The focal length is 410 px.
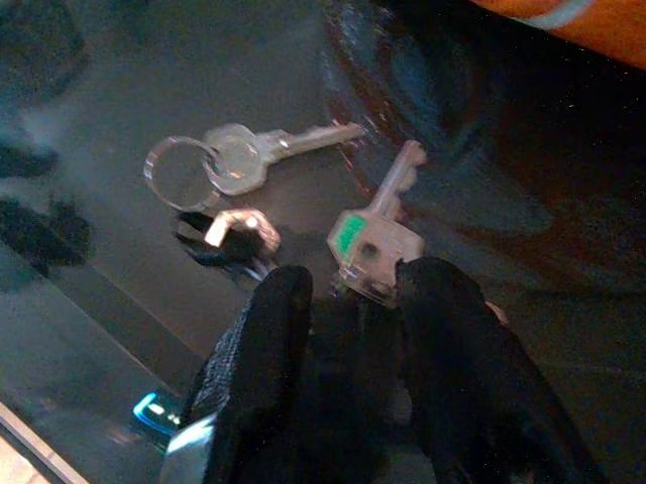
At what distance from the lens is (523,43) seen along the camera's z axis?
0.497 ft

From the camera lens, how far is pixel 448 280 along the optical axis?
8.4cm

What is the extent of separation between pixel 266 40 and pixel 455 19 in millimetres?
73

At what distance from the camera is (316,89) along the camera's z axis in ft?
0.49

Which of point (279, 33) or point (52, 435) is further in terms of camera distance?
point (279, 33)

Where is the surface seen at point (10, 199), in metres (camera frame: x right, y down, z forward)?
(-0.112, -0.016, 0.143)

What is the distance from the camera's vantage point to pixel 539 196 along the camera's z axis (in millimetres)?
139

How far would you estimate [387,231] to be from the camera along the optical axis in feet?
0.42

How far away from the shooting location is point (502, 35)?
0.15m

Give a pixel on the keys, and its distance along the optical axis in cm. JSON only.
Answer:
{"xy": [346, 234], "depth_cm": 12.7}

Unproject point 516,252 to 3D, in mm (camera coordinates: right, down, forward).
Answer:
(64, 3, 135)

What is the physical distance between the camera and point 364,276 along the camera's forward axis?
122mm

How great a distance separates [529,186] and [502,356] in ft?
0.31

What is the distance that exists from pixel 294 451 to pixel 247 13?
15.6 centimetres

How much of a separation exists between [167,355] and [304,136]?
86mm

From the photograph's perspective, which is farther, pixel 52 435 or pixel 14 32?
pixel 14 32

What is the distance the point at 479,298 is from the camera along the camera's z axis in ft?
0.26

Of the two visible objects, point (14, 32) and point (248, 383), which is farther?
point (14, 32)
